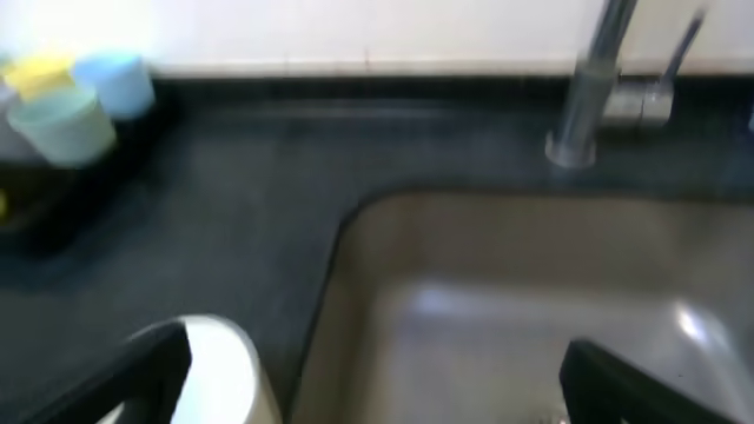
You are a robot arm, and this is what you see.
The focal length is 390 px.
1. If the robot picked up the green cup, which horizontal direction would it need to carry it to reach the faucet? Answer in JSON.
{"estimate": "right"}
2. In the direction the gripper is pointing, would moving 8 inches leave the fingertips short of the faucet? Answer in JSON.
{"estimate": true}
